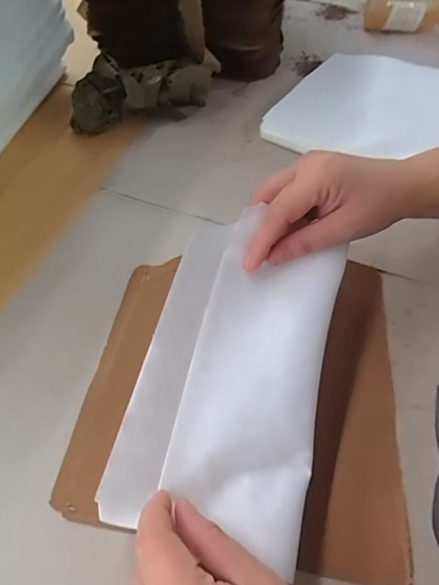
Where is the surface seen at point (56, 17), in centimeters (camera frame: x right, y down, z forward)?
(-19.0, -32.0, 47.1)

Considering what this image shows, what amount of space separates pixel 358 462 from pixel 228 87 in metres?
0.465

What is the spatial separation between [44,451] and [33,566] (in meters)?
0.069

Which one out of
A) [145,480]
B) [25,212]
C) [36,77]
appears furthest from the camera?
[36,77]

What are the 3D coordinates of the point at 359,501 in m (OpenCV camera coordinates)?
(0.089, 0.133, 0.278)

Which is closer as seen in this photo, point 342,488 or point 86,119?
point 342,488

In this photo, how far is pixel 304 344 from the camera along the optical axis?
0.283 m

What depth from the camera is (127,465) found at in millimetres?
249

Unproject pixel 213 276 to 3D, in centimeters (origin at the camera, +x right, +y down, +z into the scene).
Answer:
(-0.5, -1.1, 29.1)

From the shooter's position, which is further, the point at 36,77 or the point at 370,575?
the point at 36,77

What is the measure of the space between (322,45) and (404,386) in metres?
0.529

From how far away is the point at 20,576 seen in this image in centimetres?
26.1

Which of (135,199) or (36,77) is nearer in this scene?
(135,199)

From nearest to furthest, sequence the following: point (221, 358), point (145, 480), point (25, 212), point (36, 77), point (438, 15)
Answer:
point (145, 480)
point (221, 358)
point (25, 212)
point (36, 77)
point (438, 15)

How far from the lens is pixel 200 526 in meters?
0.221

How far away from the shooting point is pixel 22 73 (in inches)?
17.88

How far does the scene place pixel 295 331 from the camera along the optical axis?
285 mm

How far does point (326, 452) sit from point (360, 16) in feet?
2.223

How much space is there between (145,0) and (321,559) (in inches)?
21.33

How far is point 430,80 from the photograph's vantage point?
55.6 centimetres

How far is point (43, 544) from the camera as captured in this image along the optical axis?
0.897 feet

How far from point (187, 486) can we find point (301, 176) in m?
0.210

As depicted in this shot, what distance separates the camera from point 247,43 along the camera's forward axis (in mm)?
503
